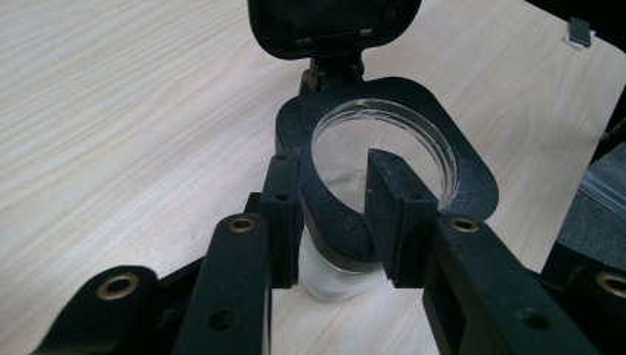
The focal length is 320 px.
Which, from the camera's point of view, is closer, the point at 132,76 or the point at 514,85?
the point at 132,76

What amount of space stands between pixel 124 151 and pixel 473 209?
0.200 meters

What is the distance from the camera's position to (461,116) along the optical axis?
256mm

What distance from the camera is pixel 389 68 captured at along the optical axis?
10.80 inches

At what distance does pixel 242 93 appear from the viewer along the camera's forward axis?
239mm

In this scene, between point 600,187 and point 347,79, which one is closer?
point 347,79

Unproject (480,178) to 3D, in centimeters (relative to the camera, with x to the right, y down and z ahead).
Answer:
(6.3, 0.0, 11.9)

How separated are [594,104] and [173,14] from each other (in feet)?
1.249

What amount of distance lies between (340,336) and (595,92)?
0.322m

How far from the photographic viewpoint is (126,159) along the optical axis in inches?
7.87

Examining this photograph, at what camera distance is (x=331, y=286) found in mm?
169

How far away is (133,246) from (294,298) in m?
0.092

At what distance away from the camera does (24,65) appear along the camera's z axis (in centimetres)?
22.8

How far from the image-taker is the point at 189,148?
20.9 cm

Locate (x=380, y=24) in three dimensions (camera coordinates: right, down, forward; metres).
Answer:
(0.029, -0.067, 0.139)

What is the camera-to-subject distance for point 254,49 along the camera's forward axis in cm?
26.6

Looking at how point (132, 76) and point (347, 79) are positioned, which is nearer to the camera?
point (347, 79)
